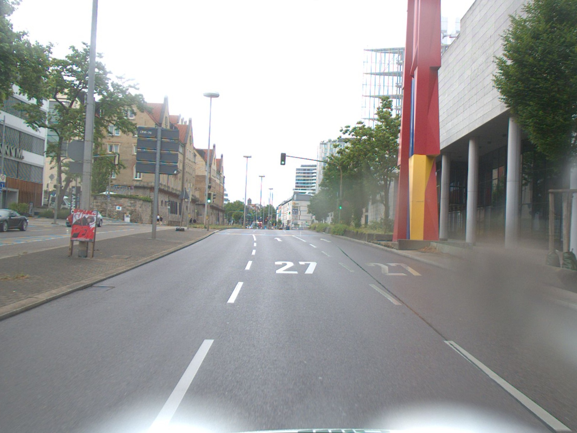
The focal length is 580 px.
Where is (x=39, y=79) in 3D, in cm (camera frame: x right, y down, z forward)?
(-1380, -726, 3295)

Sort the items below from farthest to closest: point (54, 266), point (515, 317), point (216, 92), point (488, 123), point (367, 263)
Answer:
point (216, 92)
point (488, 123)
point (367, 263)
point (54, 266)
point (515, 317)

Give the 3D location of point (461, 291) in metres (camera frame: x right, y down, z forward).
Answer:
(3.69, 1.52, 12.25)

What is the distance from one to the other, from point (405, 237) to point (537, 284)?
18.2 m

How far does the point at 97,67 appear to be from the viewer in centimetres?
1718

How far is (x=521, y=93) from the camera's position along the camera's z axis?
566 inches

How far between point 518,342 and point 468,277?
26.8 ft

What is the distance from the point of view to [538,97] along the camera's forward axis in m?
14.4

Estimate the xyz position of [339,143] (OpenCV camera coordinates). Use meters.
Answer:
(3.99, -5.41, 45.12)

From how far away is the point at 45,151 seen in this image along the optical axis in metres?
74.3

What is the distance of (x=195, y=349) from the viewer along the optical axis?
6730 mm

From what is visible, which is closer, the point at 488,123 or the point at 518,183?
the point at 518,183

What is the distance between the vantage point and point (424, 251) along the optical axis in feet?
79.5

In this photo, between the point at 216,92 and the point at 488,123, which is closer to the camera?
the point at 488,123

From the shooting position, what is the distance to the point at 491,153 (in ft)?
149

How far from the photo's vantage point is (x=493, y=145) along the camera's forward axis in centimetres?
4169

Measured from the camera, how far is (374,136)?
1626 inches

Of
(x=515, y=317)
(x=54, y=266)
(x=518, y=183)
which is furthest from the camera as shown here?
(x=518, y=183)

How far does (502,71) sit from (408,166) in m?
16.2

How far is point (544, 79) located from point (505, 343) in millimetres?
9106

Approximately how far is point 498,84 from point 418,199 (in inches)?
481

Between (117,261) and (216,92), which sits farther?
(216,92)

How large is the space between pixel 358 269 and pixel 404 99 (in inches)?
649
